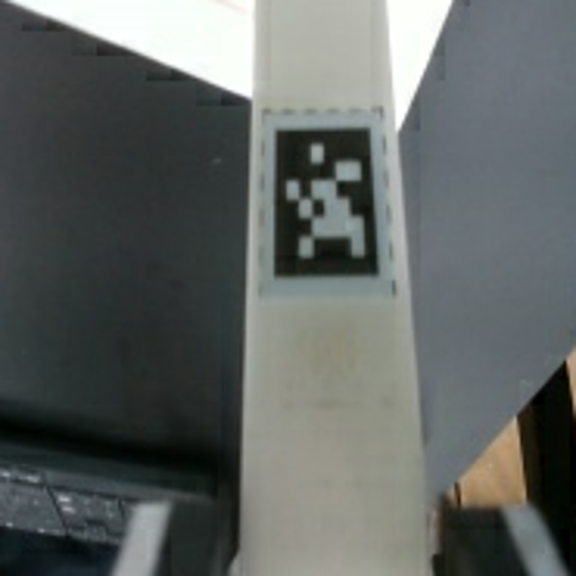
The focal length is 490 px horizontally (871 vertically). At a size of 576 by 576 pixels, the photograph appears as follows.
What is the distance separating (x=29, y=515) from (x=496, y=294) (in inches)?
15.98

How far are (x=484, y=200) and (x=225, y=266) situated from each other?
0.14 metres

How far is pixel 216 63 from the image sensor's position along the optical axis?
0.17m

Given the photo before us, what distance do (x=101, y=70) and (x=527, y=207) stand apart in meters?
0.21

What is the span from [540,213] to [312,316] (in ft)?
0.71

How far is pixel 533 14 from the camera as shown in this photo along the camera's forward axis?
19.0 cm

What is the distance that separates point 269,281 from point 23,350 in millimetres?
325

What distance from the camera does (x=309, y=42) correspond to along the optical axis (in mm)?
93

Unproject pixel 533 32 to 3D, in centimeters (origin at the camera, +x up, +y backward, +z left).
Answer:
(5.8, -19.5, -9.9)

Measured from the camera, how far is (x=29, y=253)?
0.29m

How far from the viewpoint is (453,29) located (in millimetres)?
196

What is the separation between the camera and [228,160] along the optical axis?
241 mm

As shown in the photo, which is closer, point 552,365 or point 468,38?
point 468,38

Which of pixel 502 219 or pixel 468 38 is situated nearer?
pixel 468 38

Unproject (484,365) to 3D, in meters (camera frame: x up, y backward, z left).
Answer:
(-0.030, -0.330, -0.132)

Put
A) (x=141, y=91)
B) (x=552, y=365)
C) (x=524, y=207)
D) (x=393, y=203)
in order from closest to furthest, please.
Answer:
1. (x=393, y=203)
2. (x=141, y=91)
3. (x=524, y=207)
4. (x=552, y=365)

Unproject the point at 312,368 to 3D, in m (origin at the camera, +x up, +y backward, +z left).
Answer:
(-0.007, -0.073, -0.004)

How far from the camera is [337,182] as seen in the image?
9.4 centimetres

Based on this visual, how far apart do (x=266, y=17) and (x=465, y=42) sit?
134 mm

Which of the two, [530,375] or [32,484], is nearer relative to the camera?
[530,375]

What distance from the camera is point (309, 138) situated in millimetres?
92

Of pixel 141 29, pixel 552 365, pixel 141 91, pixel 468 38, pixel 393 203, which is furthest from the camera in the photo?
pixel 552 365

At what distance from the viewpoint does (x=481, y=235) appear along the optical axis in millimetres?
260
